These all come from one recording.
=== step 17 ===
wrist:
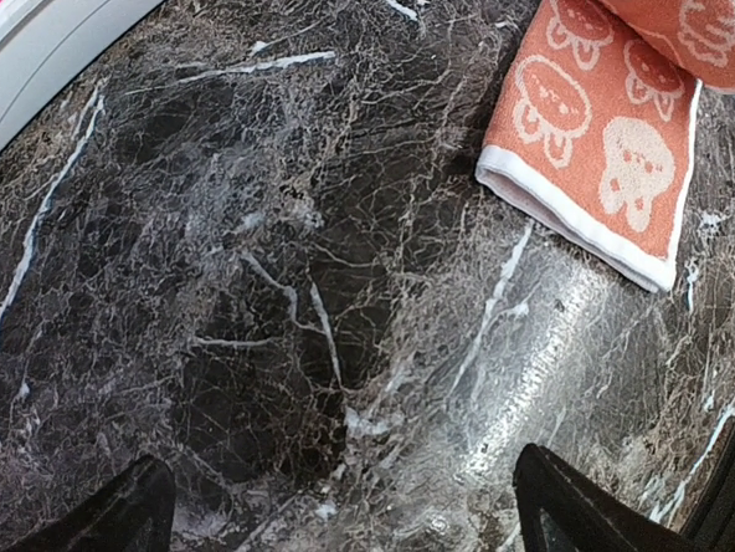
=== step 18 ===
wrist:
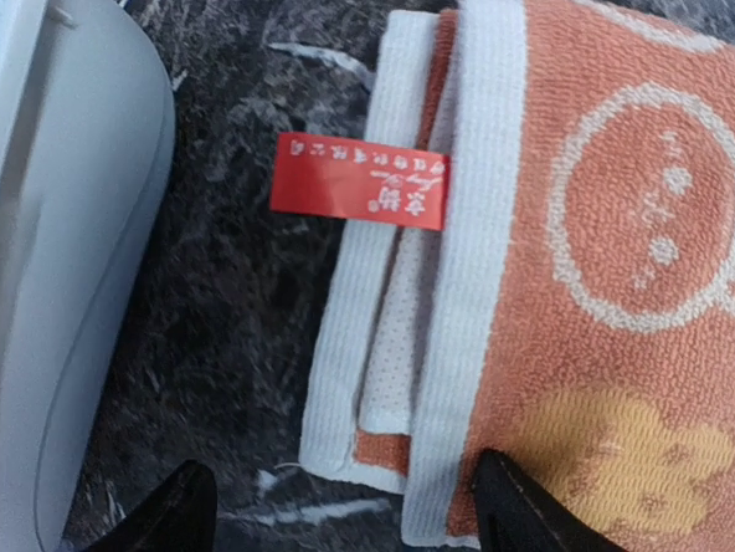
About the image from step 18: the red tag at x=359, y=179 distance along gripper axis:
0.8in
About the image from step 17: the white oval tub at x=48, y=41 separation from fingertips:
8.9in
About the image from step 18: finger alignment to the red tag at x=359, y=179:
0.1in right and 2.6in up
